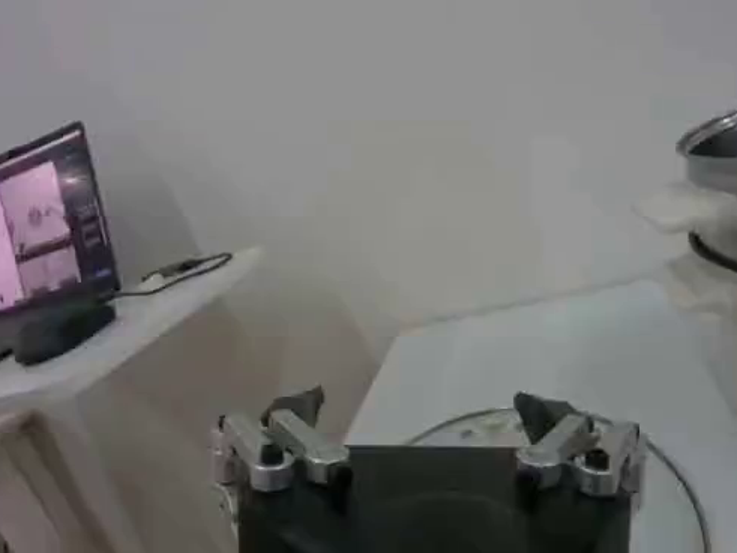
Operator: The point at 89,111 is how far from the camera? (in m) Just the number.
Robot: 0.866
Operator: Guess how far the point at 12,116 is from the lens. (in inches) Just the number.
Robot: 36.4
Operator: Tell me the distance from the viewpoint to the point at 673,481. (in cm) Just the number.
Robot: 35.1
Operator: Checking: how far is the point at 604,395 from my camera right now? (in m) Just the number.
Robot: 0.470
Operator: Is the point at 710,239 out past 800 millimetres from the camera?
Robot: No
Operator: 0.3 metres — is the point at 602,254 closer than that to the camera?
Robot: No
